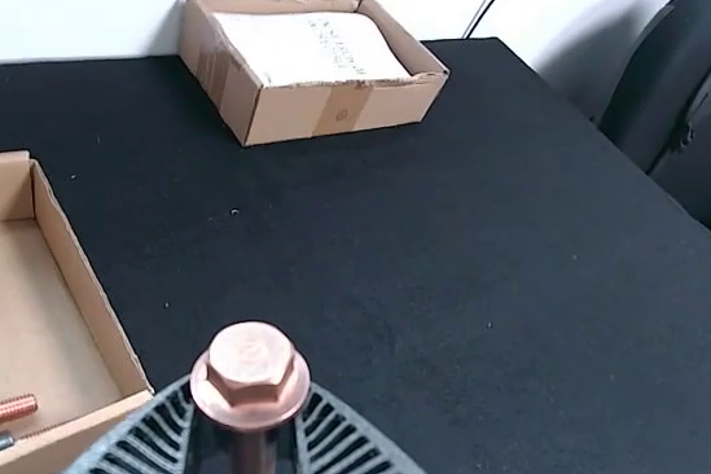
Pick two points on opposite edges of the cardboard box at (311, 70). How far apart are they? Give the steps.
Real size ≈ 21.4 cm
Opposite edges: (189, 69), (448, 73)
Size in pixels = √((448 − 189)² + (73 − 69)²) = 259 px
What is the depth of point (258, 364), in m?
0.106
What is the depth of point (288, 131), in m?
0.446
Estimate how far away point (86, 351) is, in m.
0.295
